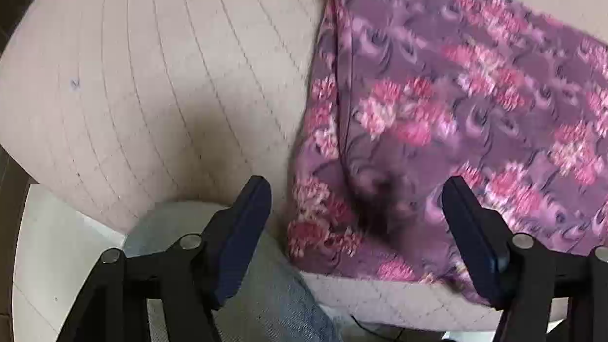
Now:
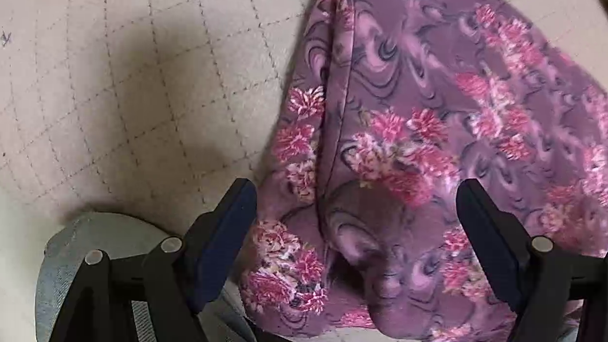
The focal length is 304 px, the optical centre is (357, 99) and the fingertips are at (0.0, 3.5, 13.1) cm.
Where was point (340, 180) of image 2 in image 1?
[354, 135]
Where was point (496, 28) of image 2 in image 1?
[477, 9]
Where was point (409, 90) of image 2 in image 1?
[401, 64]
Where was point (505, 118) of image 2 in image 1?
[497, 77]
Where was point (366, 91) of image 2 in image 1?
[365, 69]
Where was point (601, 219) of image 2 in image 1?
out of view
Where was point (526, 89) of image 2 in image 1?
[515, 51]
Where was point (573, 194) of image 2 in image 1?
[583, 133]
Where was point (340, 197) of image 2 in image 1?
[355, 148]
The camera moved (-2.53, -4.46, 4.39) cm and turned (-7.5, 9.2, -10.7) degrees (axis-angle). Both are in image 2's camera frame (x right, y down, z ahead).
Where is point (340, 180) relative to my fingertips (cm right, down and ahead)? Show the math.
Match in image 1: (354, 135)
Lens distortion: small
Without the rotation = (354, 135) rotated by (7.5, -9.2, 10.7) degrees = (302, 90)
Disparity in y = 90 - 180 = -90 px
Pixels from centre = 90 - 99 = -9 px
Depth = (focal length × move down - pixels from centre × move ahead) / disparity = (304 × (-4.46) - (-9) × 4.39) / (-90) = (-1355.84 - (-39.51)) / (-90) = -1316.33 / (-90) = 14.6 cm
Right of the camera = (x - centre x) × depth / focal length = (340 - 357) × 14.6 / 304 = -0.8 cm
Down from the camera = (y - centre y) × depth / focal length = (180 - 99) × 14.6 / 304 = 3.9 cm
Offset = (right, down, depth) - fingertips = (-0.8, 3.9, 14.6) - (0.0, 3.5, 13.1) = (-0.8, 0.4, 1.5) cm
Between the fingers? maybe
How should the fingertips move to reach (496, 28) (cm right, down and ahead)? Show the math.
Match in image 1: (477, 9)
Lens distortion: noticeable, but triangulation still works here
Without the rotation = (477, 9) rotated by (7.5, -9.2, 10.7) degrees = (445, -10)
Disparity in x = 445 - 496 = -51 px
Pixels from centre = 445 - 357 = 88 px
Depth = (focal length × move right - pixels from centre × move ahead) / disparity = (304 × (-2.53) - 88 × 4.39) / (-51) = (-769.12 - 386.32) / (-51) = -1155.44 / (-51) = 22.7 cm
Right of the camera ≈ 11.5 cm
Down from the camera ≈ -5.8 cm
Offset = (right, down, depth) - fingertips = (11.5, -5.8, 22.7) - (0.0, 3.5, 13.1) = (11.5, -9.3, 9.6) cm
Between the fingers? no
